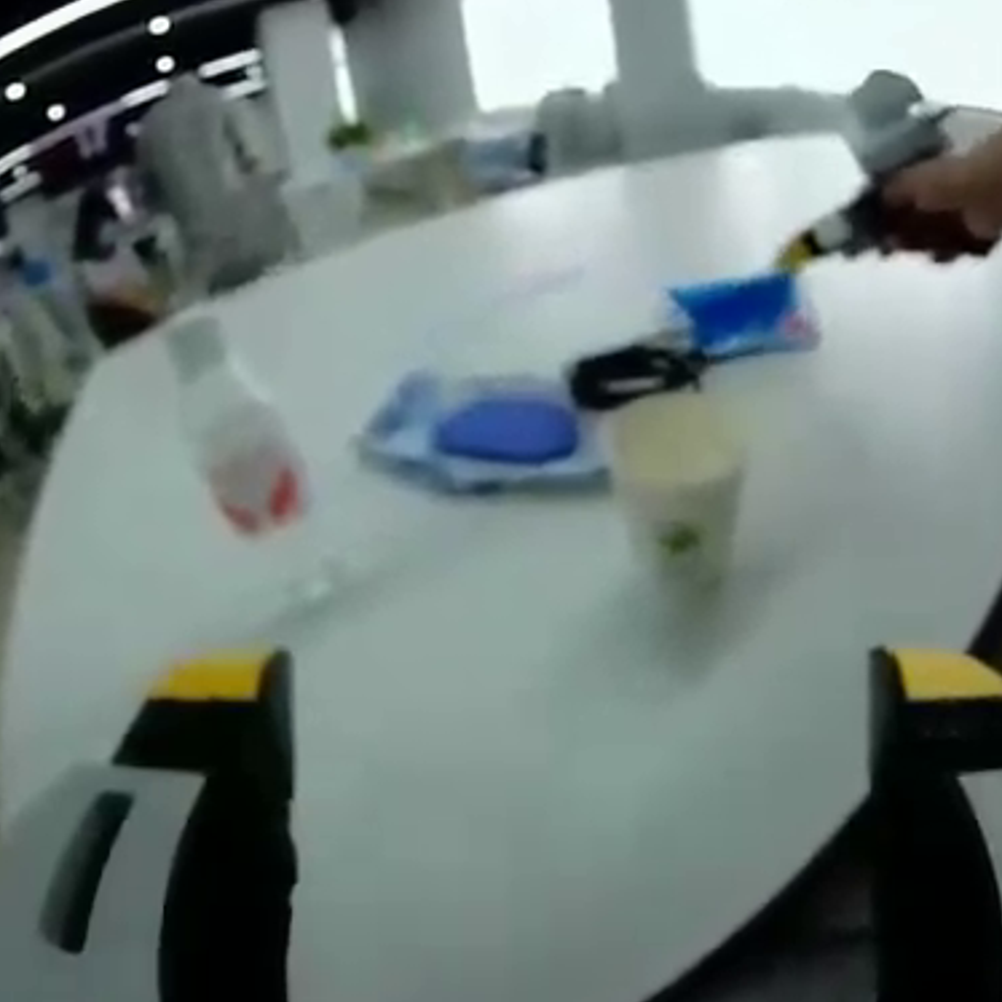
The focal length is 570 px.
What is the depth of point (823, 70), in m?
2.080
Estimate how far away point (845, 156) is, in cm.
136.8
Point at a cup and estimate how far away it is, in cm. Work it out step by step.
Position in the image: (676, 462)
Endpoints: (671, 395), (688, 585)
Apparent size = √((688 − 671)² + (585 − 395)²) = 191 px
True size ≈ 9.7 cm
Distance from the camera = focal length × true size ÷ apparent size = 570 × 9.7 ÷ 191 = 28.9 cm
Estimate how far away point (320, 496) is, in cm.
38.7
